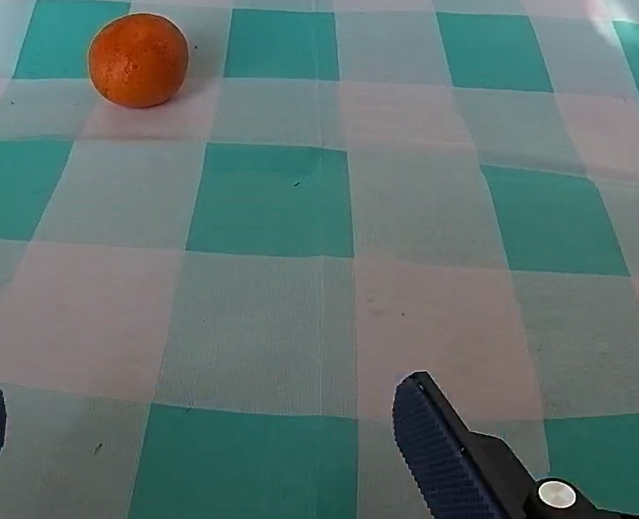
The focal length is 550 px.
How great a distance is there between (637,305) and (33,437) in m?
0.20

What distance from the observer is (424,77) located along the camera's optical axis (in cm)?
25.4

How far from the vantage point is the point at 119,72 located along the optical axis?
20.6 centimetres

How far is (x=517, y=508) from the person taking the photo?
75 mm

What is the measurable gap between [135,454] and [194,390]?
0.079 feet

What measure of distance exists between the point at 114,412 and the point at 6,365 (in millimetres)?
38

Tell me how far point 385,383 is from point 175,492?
64mm

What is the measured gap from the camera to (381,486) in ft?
0.43

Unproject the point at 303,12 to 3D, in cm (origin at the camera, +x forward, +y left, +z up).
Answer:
(27.6, 0.4, 13.3)

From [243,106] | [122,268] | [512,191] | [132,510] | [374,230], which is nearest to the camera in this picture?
[132,510]

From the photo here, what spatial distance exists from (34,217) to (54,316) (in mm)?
48

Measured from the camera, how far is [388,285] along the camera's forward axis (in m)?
0.17

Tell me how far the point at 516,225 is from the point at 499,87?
0.09 metres

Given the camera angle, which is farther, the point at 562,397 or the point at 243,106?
the point at 243,106

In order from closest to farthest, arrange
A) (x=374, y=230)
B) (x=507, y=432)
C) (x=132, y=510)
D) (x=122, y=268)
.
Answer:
(x=132, y=510), (x=507, y=432), (x=122, y=268), (x=374, y=230)

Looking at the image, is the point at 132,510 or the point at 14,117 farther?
the point at 14,117

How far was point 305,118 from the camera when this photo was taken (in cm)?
22.9

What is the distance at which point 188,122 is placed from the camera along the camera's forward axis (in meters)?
0.22

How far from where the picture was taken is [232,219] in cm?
18.7

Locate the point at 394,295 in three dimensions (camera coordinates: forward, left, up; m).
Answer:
(0.172, -0.024, -0.011)

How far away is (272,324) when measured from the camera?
6.31 inches

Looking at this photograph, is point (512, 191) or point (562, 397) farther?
point (512, 191)

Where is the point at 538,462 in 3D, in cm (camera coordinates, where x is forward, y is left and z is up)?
(13.8, -6.4, -5.6)
